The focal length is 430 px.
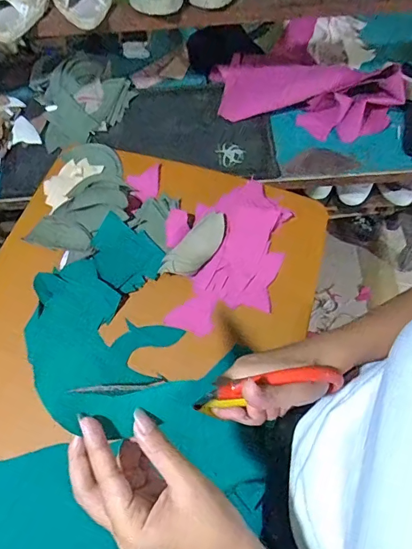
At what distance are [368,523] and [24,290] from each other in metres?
0.59

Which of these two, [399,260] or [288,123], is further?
[399,260]

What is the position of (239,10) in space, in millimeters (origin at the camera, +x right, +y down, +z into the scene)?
(52, -402, 663)

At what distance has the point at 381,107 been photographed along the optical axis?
2.860 feet

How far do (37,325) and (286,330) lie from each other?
1.154ft

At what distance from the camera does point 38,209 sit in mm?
720

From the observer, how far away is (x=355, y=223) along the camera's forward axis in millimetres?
1497

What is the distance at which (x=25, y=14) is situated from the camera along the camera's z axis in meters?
0.65

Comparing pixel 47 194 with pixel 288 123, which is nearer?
pixel 47 194

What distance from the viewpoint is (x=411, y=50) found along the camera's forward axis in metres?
1.04

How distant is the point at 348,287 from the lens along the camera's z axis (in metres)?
1.46

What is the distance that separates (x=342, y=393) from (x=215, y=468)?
0.24m

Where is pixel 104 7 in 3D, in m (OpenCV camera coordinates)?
(-0.154, -0.405, 0.665)

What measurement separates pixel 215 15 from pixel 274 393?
2.017 ft

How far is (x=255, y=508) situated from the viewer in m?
0.49

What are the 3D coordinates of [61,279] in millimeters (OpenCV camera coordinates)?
(-216, 8, 640)

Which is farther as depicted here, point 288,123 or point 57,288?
point 288,123

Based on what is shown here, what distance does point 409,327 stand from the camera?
0.27m

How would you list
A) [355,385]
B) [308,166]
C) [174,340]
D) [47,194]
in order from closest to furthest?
1. [355,385]
2. [174,340]
3. [47,194]
4. [308,166]

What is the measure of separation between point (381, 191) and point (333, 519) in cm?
91.7

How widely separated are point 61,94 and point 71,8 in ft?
0.89

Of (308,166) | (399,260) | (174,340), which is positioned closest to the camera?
(174,340)

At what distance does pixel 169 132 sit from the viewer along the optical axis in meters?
0.90
